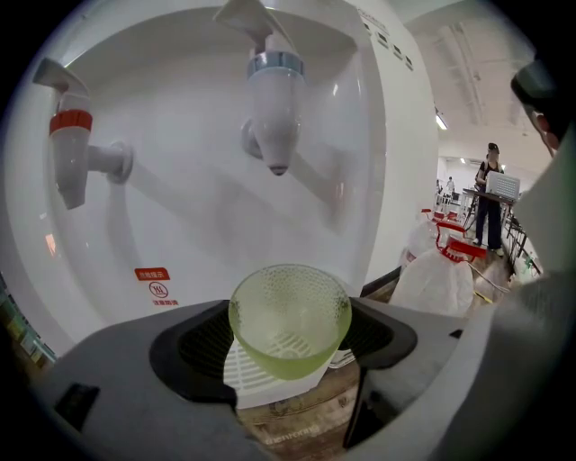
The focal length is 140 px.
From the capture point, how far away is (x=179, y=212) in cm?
8.0

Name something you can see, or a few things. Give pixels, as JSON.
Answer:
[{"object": "blue tap", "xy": [274, 108]}, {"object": "cup", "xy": [291, 310]}]

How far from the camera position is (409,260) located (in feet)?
2.20

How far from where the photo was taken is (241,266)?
10.8 centimetres

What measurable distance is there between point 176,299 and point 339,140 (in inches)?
7.99

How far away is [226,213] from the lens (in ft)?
0.30

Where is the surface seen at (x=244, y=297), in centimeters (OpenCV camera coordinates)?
(-3.4, 5.1, 9.4)

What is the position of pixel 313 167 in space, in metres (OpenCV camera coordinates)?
(0.019, -0.049, 0.099)

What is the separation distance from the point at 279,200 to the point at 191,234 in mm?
71

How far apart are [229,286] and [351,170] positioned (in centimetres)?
15.0

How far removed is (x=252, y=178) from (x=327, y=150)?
0.203 feet

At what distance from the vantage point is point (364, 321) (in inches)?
2.75

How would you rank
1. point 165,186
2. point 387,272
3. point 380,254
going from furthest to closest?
point 387,272 > point 380,254 > point 165,186

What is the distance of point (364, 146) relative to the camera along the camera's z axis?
0.341 feet

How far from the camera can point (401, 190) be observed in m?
0.52

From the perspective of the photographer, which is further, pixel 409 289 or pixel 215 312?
pixel 409 289

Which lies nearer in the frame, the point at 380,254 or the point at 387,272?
the point at 380,254

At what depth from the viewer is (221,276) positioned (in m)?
0.10
